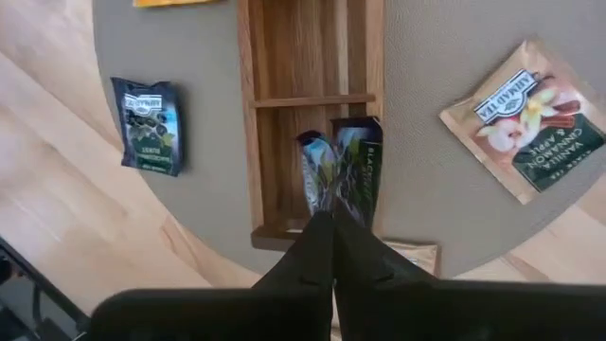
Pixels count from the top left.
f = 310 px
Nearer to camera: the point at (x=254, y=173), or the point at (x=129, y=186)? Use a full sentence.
Comparing how far the point at (x=254, y=173) and the point at (x=129, y=186) are from the camera, the nearer is the point at (x=254, y=173).
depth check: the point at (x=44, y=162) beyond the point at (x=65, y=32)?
yep
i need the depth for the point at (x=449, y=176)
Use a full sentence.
From the lens, the point at (x=449, y=176) is about 20 cm away.
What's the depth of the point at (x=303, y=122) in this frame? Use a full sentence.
Looking through the camera, the point at (x=303, y=122) is about 21 cm away.
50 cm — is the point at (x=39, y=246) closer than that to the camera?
yep
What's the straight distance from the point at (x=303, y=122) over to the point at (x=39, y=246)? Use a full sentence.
The Euclidean distance from the point at (x=303, y=122) to the point at (x=39, y=246) measures 33 cm.
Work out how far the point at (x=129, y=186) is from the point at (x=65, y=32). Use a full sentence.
As the crow flies, the point at (x=129, y=186) to the point at (x=65, y=32) is 14 cm.
